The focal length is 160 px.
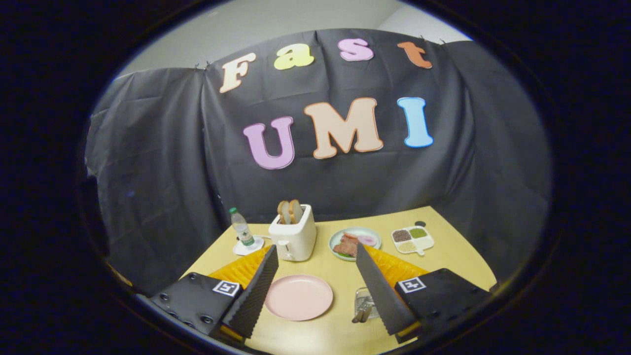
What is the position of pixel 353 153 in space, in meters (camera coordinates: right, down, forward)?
(0.169, -0.177, 0.779)

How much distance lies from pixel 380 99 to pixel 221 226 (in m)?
1.369

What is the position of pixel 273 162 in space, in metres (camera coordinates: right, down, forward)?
(-0.250, -0.135, 0.850)

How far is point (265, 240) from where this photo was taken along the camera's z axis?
2.275 ft

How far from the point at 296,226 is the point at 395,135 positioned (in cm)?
67.2

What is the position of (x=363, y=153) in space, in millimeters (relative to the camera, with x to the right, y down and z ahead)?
(219, -174, 774)

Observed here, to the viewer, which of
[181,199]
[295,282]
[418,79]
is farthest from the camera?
[181,199]

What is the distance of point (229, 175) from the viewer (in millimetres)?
910

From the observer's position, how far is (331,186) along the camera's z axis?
85.0cm

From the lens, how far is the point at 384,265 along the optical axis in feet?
0.330

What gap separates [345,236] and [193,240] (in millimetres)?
1021

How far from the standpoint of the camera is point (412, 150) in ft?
2.395

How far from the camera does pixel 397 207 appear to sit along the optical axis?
0.821 metres

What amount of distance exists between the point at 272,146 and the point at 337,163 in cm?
36.3

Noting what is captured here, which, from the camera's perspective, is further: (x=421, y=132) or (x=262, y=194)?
(x=262, y=194)

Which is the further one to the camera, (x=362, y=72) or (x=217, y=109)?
(x=217, y=109)

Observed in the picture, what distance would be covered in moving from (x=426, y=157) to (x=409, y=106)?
325 mm

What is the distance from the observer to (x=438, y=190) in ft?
2.472

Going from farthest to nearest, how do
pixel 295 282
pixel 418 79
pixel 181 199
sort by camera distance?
pixel 181 199
pixel 418 79
pixel 295 282

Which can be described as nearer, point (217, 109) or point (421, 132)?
point (421, 132)

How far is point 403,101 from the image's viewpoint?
2.131 feet

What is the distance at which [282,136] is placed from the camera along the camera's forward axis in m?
0.794

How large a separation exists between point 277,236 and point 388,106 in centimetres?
82.8
